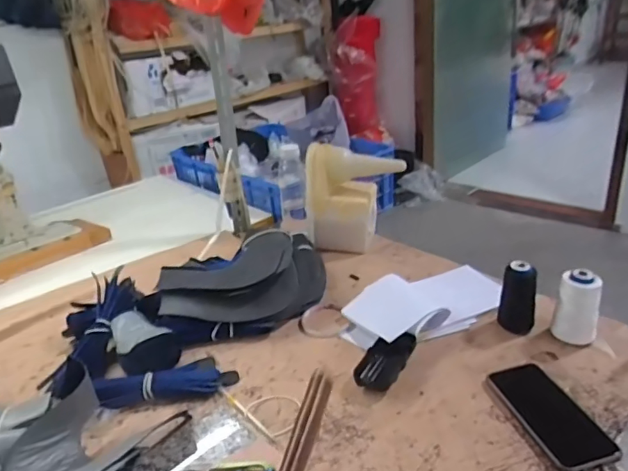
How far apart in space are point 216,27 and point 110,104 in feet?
4.505

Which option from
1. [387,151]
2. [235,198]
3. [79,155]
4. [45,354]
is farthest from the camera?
[79,155]

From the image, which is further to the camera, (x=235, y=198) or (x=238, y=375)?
(x=235, y=198)

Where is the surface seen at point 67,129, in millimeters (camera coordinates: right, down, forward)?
(-1144, -492, 2284)

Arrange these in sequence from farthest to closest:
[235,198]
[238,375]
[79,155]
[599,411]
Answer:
1. [79,155]
2. [235,198]
3. [238,375]
4. [599,411]

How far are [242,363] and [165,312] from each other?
14.6cm

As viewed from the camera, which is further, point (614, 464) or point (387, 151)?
point (387, 151)

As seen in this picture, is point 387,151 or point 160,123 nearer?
point 387,151

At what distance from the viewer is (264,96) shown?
2.844m

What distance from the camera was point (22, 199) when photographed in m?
2.304

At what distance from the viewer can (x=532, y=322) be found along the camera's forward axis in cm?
72.1

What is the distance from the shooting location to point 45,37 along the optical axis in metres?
2.080

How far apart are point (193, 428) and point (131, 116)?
189.1 cm

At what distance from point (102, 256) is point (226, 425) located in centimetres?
59.7

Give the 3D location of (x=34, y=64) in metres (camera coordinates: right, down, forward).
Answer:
(-1.205, -0.740, 2.123)

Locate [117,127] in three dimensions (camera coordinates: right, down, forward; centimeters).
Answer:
(-85.3, -46.9, 213.5)

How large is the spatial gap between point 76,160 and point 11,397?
6.285 ft

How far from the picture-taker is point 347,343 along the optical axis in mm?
727

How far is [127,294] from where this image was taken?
2.572 feet

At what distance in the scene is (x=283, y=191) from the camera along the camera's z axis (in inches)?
40.58

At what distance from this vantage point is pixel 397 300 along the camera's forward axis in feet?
2.550

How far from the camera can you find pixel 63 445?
571 millimetres

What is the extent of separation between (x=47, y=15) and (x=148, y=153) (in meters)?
0.667
